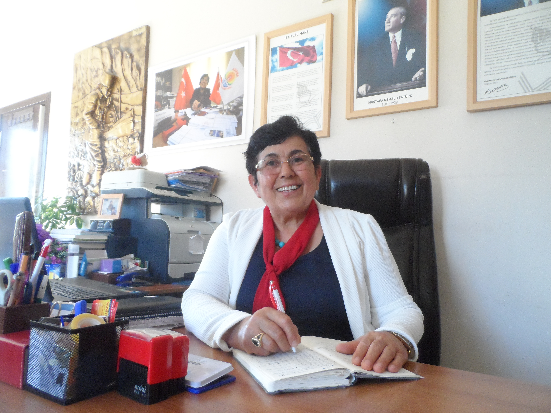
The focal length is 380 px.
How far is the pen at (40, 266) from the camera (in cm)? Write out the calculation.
Edges: (48, 239), (30, 301)
Physical size across the view ≈ 11.4 cm
Size in pixels = √((48 - 30)² + (301 - 239)²) = 65 px
Distance from the camera = focal length · physical size / size in pixels = 380 · 11.4 / 65 = 66.6 cm
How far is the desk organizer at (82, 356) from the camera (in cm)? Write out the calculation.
Edges: (27, 361), (117, 361)
Physical size across the view ≈ 14.6 cm
Size in pixels = 117 - 27 = 90 px
Distance from the camera = focal length · physical size / size in pixels = 380 · 14.6 / 90 = 61.6 cm
